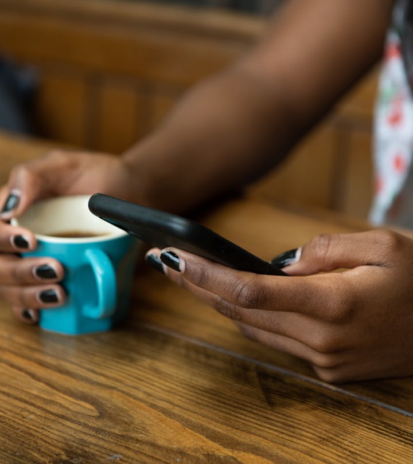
(1) I want to know how far the black smartphone is from the camera.
Solution: 0.530 m
(2) From the teal mug at (x=82, y=264), how far is pixel (x=357, y=7)?
Solution: 0.431 m
(3) Is the camera closer to pixel (x=228, y=338) than to pixel (x=357, y=7)?
Solution: yep
(4) How far into the scene is the teal mug, counting from the camera?
Solution: 0.648 m
(5) Distance between the black smartphone at (x=176, y=234) and pixel (x=70, y=377) please
Solution: 0.138 m
(6) Give the depth of pixel (x=70, y=377) relative to the camera.
Solution: 0.619 m
